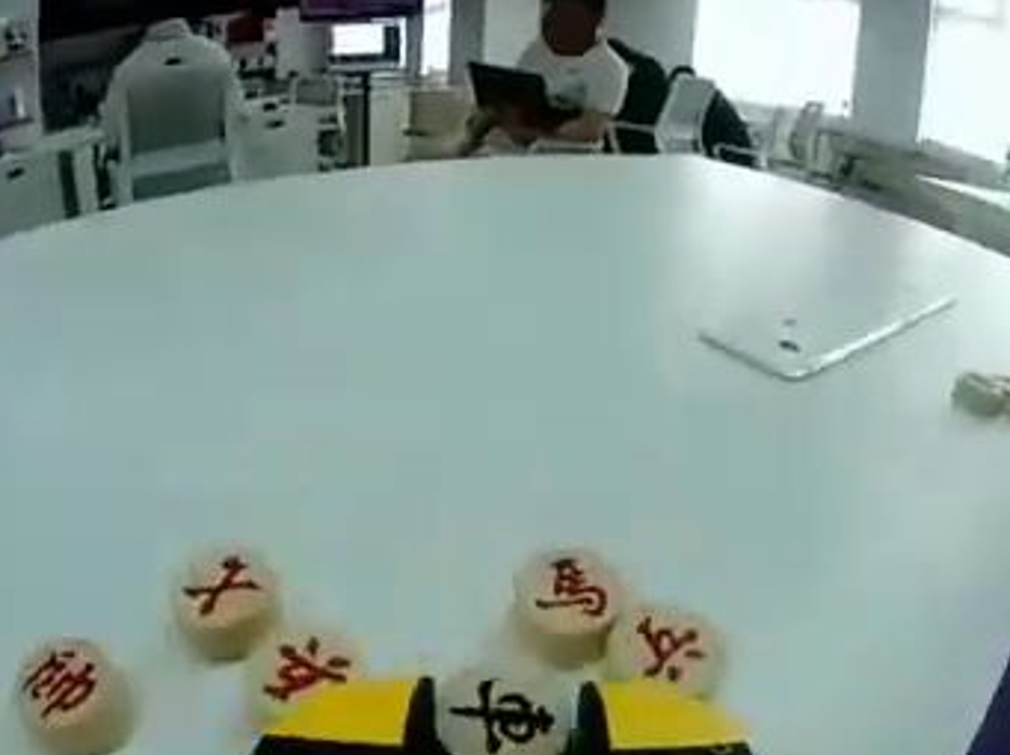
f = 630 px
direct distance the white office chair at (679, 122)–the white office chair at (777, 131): 1.410m
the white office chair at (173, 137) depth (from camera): 1.954m
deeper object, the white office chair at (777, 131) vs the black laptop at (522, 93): the white office chair
